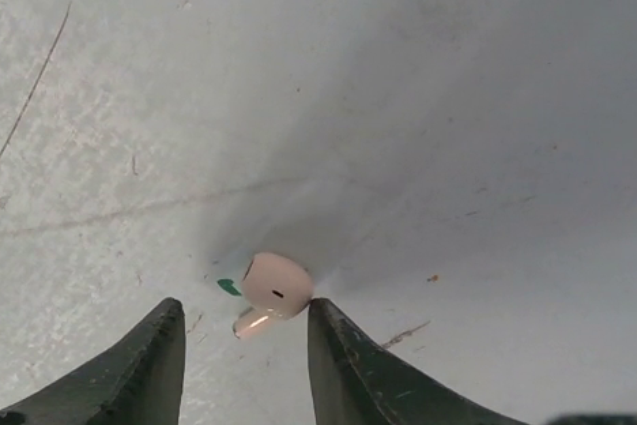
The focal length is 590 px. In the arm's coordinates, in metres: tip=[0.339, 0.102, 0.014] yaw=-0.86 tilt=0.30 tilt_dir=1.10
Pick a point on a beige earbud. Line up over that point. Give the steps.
Beige earbud: pixel (275, 284)
Going straight down, the gripper lands at: (246, 291)
Offset right in the picture ≈ 0.008 m
Offset up in the picture ≈ 0.003 m
Picture right, in the arm's axes = (cos(yaw), sin(yaw)) = (cos(-0.86), sin(-0.86)) = (0.652, -0.758)
Picture up, in the arm's axes = (-sin(yaw), cos(yaw)) = (0.758, 0.652)
Move = offset right × picture right + offset up × picture up = 0.008 × (0.652, -0.758) + 0.003 × (0.758, 0.652) = (0.007, -0.004) m
Goal = tip + move = (0.339, 0.102) + (0.007, -0.004) = (0.346, 0.098) m
Distance to move = √(0.007² + (-0.004)²) = 0.008 m
Lined up already (within 0.02 m)? 0.008 < 0.02, so yes
